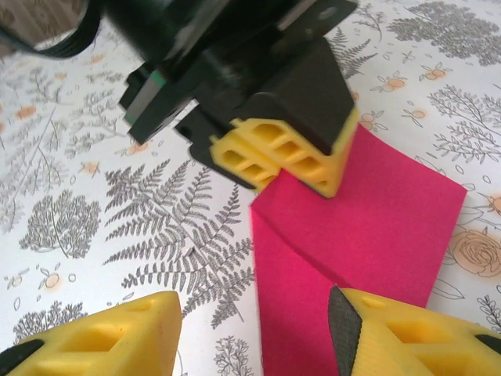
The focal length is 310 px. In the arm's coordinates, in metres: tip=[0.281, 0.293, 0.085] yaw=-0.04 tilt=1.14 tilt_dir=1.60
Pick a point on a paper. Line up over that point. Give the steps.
Paper: at (376, 239)
Spot straight below the gripper: (278, 354)
Error right in the image ≈ 0.053 m
Error up in the image ≈ 0.043 m
Image right, in the arm's axes = (cos(yaw), sin(yaw)) = (cos(-0.04), sin(-0.04)) = (0.999, -0.040)
Image up, in the arm's axes = (-sin(yaw), cos(yaw)) = (0.040, 0.999)
Move = error right × image right + error up × image up = 0.053 × (0.999, -0.040) + 0.043 × (0.040, 0.999) = (0.055, 0.041) m
Target = tip + move = (0.281, 0.293) + (0.055, 0.041) = (0.336, 0.334) m
Length of the move = √(0.055² + 0.041²) = 0.069 m
Lined up already (within 0.02 m)? 0.069 ≥ 0.02, so no
